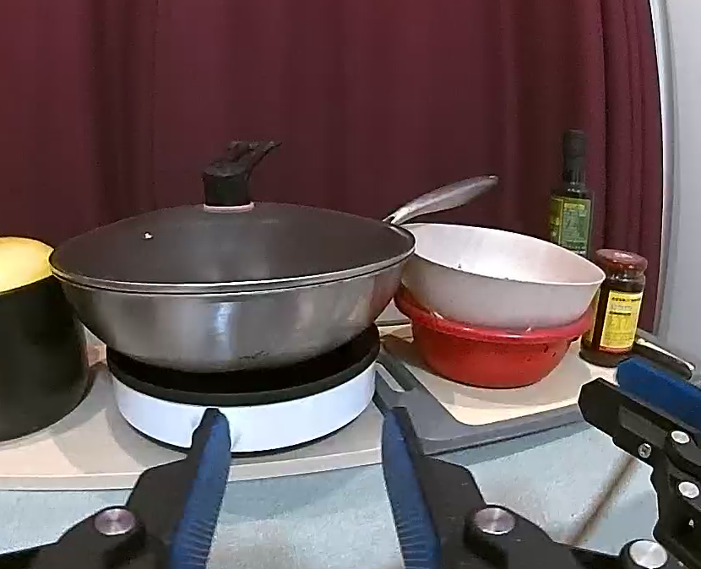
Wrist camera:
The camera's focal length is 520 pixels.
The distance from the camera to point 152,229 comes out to 40.6 centimeters.
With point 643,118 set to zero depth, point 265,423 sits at -36.4 centimeters.
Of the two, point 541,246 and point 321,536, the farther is point 541,246.
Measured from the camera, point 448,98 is 84.8 centimeters away.
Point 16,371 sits 39.7 centimeters from the camera.
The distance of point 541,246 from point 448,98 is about 36.1 centimeters.
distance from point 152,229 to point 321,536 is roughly 28.1 centimeters
